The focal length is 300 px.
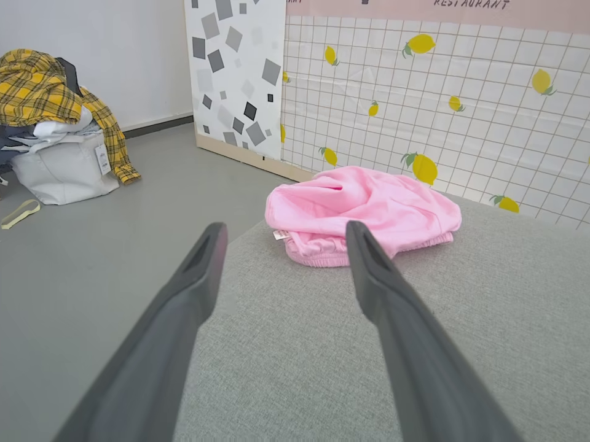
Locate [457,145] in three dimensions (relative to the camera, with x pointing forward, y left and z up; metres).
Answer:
(0.895, -0.471, 0.222)

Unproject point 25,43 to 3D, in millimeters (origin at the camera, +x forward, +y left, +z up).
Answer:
(1065, 1085, 717)

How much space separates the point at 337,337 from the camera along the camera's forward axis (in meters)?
0.27

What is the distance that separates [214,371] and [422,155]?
0.91 meters

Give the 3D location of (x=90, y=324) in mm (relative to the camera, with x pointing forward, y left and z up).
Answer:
(666, 477, -243)

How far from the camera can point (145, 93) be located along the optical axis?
5.144 feet

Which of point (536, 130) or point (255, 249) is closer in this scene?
point (255, 249)

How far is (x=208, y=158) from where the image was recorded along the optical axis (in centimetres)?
145.2

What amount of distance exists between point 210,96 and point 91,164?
58.3 centimetres

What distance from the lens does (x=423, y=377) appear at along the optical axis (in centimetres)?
6.0

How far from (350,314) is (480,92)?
31.77 inches

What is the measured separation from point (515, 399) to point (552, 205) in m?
0.83

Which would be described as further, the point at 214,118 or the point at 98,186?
the point at 214,118

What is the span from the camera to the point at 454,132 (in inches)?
34.79

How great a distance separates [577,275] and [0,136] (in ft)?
4.46

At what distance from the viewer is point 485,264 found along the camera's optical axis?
344 millimetres

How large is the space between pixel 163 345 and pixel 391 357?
0.05m

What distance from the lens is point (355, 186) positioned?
33.9cm

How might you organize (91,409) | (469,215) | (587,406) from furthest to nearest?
1. (469,215)
2. (587,406)
3. (91,409)

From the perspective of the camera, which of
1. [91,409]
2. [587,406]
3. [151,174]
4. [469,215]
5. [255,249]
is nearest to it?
[91,409]

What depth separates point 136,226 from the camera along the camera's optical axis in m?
0.98

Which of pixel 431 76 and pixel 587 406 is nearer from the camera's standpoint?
pixel 587 406

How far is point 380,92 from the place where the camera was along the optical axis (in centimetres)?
93.7
